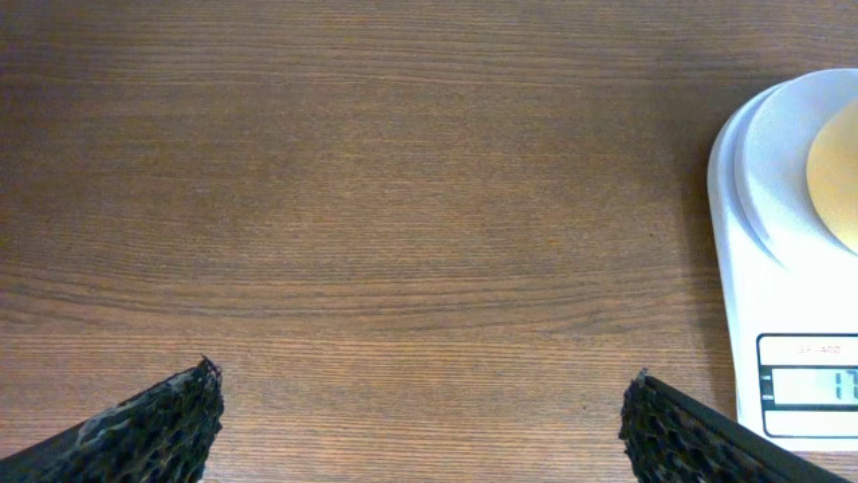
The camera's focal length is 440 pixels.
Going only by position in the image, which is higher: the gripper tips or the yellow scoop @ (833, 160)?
The yellow scoop @ (833, 160) is higher in the image.
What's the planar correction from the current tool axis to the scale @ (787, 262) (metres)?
Move the gripper 0.200 m right and 0.044 m down.
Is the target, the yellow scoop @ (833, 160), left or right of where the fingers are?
Right, judging by the image.
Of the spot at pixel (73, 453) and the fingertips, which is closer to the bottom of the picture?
The spot at pixel (73, 453) is closer to the bottom edge than the fingertips.
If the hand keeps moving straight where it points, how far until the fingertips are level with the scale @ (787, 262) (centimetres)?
Approx. 14.1 cm.
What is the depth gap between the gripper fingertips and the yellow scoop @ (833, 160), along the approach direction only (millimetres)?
That'd be 140 mm.
